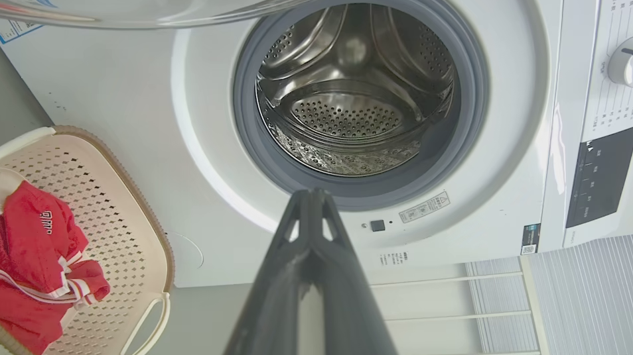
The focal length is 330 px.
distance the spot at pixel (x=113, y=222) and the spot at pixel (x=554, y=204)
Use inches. about 27.1 inches
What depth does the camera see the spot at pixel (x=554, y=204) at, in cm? about 48.7 centimeters
